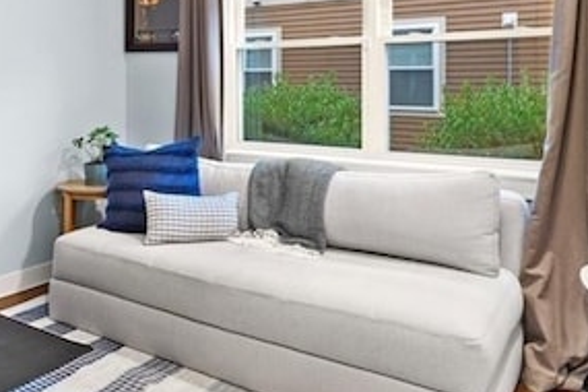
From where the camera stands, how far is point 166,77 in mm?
4011

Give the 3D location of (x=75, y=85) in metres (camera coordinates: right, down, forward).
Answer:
(-1.43, -0.71, 3.78)

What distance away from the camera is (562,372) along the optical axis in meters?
2.84

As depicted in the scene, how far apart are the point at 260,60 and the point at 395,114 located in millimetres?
945

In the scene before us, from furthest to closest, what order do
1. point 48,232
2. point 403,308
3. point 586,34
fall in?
point 48,232 → point 586,34 → point 403,308

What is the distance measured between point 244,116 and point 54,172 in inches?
50.1

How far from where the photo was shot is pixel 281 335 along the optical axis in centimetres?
248

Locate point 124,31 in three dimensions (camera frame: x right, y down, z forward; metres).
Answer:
(-1.20, -1.16, 4.09)

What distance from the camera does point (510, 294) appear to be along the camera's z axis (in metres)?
2.67

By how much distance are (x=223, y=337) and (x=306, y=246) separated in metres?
0.64

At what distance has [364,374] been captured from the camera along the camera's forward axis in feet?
7.71

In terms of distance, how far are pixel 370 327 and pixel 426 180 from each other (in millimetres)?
856

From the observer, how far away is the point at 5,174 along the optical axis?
3.41 m

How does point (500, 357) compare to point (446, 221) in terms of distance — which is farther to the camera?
point (446, 221)

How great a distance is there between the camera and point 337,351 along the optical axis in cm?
238

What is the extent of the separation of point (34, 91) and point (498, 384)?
2825mm

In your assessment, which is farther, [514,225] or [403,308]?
[514,225]

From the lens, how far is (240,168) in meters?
3.36

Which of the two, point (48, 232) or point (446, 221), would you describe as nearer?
point (446, 221)

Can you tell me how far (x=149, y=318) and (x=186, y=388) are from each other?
0.38 m

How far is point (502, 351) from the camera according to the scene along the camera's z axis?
2.41 metres

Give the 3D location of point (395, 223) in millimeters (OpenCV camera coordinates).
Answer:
(432, 107, 2892)

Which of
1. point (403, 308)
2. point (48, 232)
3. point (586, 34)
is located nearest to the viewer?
point (403, 308)
